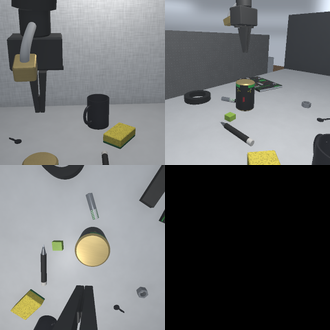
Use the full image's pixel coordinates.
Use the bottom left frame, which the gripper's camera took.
the sponge at pixel (28, 304) up/down offset (gripper frame):
Down: 20.8 cm.
TCP correction for the key at pixel (117, 307):
Right: 9.5 cm, then down: 25.1 cm.
sideways move to the nut at pixel (142, 294):
Right: 18.0 cm.
